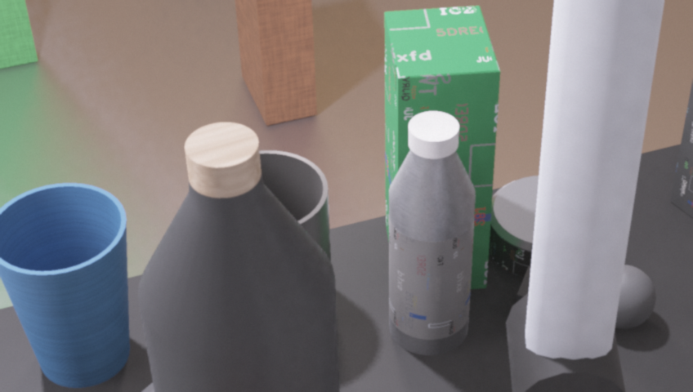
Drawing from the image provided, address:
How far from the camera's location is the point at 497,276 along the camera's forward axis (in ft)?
2.955

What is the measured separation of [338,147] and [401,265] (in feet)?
5.520

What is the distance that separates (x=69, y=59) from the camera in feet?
8.994

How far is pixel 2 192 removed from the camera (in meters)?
2.396

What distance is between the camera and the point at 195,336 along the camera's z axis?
532 millimetres

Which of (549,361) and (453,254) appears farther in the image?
(453,254)

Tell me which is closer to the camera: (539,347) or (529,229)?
(539,347)

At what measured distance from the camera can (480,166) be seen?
82.0cm

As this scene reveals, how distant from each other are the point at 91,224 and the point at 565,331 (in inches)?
12.97

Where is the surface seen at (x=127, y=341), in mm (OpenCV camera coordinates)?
(-145, 96, 836)

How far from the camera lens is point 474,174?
2.702 feet

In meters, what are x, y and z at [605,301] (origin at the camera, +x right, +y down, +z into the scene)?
(0.132, 0.054, 0.647)

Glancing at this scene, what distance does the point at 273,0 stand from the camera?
2.360 meters

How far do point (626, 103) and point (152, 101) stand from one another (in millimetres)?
2120

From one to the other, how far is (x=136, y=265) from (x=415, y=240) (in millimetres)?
1509

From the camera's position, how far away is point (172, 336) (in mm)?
537

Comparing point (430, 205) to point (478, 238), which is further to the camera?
point (478, 238)
